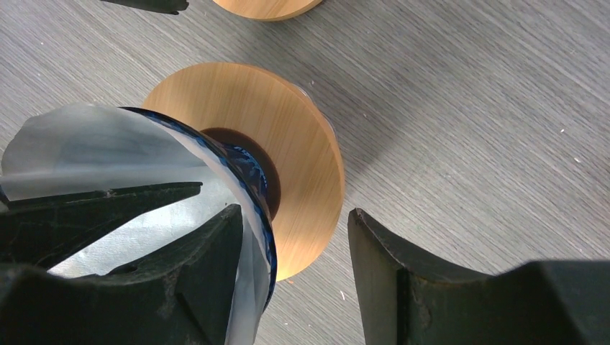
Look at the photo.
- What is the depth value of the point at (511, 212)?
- Approximately 0.22 m
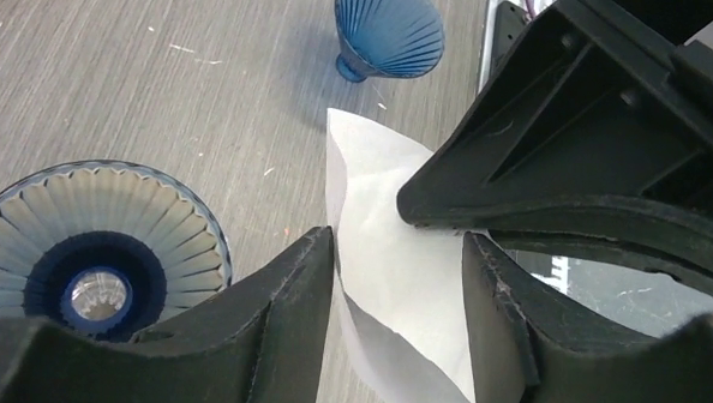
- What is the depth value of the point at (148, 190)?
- Approximately 0.23 m
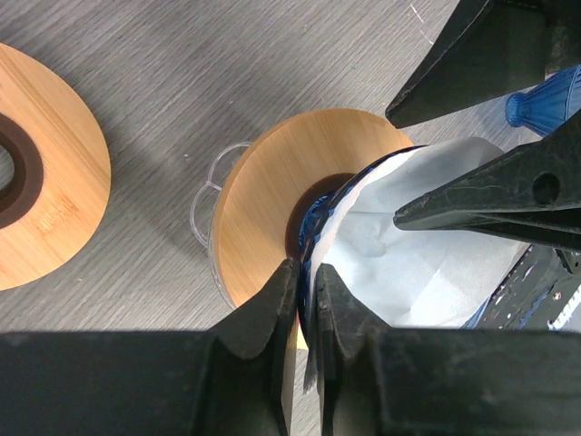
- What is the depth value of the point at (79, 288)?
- Approximately 0.24 m
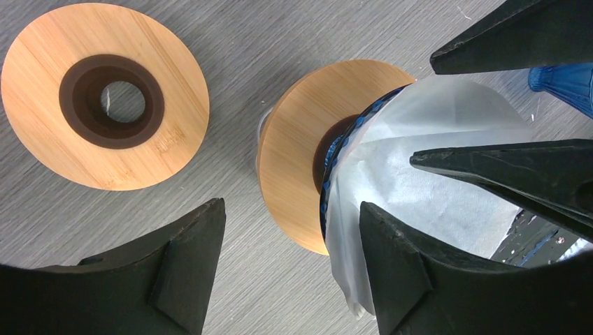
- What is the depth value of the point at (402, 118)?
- Approximately 0.12 m
